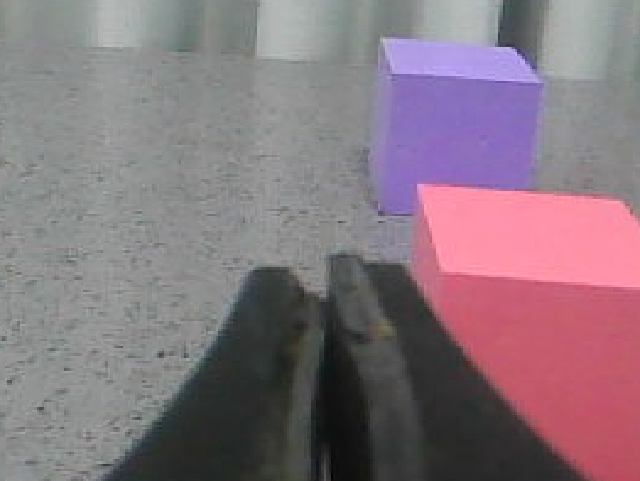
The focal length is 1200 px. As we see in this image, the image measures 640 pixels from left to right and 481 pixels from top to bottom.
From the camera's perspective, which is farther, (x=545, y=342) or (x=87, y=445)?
(x=87, y=445)

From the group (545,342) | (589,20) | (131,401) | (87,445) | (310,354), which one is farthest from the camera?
(589,20)

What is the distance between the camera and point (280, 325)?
106 mm

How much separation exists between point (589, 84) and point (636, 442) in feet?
1.435

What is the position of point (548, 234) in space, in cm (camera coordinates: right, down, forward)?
(6.0, -0.2, 32.1)

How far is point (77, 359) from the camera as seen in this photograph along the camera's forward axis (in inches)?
14.28

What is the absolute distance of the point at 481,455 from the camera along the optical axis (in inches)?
3.30

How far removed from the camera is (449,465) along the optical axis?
82 millimetres

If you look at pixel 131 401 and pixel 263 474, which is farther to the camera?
pixel 131 401

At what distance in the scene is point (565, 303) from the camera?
29.5 cm

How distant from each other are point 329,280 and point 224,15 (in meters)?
0.637

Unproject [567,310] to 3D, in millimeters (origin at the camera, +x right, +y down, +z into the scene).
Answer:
(60, 16, 296)

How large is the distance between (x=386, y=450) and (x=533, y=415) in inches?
9.35

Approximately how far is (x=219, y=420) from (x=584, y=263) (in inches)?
8.90

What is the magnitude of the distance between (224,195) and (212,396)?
404 millimetres

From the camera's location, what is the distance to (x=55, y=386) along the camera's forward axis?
347mm

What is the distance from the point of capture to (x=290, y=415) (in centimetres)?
9.2

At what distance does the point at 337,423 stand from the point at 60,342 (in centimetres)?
27.0

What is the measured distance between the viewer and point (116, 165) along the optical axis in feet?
1.695

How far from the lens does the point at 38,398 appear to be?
34.1cm

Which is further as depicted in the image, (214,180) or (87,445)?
(214,180)

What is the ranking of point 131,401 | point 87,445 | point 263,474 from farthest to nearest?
1. point 131,401
2. point 87,445
3. point 263,474

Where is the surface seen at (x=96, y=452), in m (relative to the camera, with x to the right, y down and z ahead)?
(-0.057, 0.053, 0.320)
